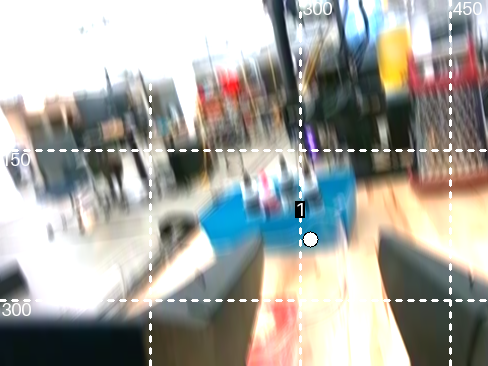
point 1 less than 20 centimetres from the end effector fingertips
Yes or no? No
